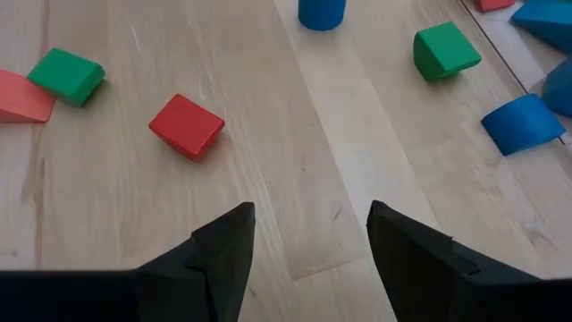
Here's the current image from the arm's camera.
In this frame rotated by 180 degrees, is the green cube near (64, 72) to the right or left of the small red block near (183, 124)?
Right
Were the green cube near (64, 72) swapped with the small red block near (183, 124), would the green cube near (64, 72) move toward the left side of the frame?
No
